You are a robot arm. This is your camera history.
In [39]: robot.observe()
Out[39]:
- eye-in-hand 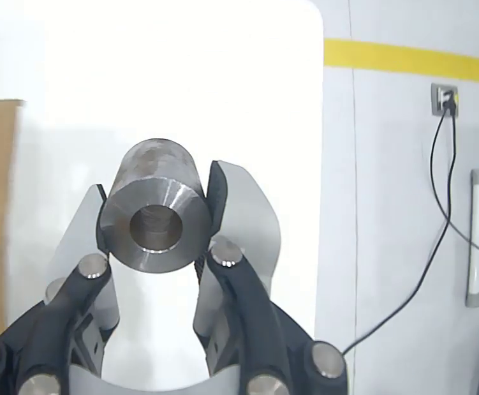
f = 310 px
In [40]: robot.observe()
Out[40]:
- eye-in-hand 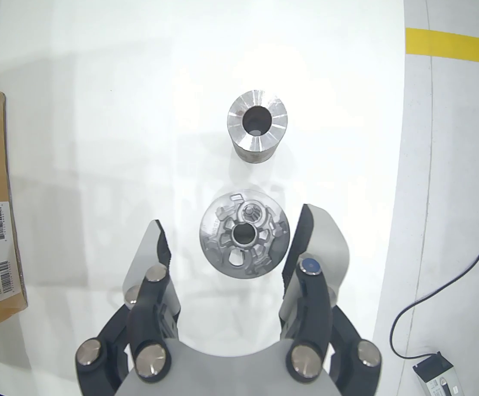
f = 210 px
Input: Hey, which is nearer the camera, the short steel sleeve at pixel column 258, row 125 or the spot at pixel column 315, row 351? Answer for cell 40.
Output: The spot at pixel column 315, row 351
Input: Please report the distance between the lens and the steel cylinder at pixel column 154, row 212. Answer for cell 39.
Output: 10.8 cm
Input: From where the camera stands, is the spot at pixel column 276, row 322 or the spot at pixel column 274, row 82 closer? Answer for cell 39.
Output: The spot at pixel column 276, row 322
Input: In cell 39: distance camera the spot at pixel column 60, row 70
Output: 28.8 cm
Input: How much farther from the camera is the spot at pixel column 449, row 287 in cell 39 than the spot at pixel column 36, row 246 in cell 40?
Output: 99.6 cm
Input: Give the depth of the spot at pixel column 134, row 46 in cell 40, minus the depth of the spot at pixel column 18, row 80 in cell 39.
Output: -9.1 cm
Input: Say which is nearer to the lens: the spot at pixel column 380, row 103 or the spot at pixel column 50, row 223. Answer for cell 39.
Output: The spot at pixel column 50, row 223
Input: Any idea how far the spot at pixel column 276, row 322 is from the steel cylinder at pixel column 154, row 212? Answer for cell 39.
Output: 5.4 cm
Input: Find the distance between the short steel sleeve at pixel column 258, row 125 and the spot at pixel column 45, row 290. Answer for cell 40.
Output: 27.1 cm
